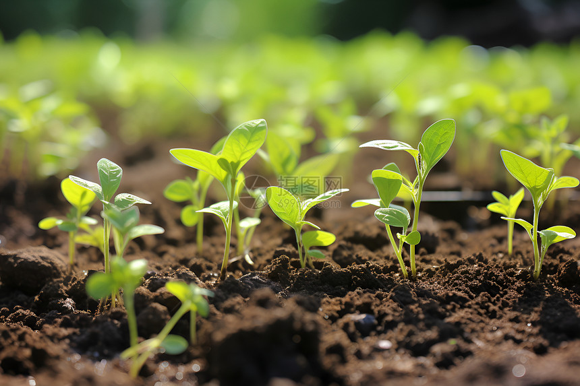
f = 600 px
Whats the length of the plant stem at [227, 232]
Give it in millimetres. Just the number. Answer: 62
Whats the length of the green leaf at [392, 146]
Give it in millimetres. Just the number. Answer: 32
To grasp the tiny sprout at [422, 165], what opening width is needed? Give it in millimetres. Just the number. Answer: 41
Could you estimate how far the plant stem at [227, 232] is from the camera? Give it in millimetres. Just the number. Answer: 340
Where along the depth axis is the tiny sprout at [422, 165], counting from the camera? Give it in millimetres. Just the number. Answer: 341
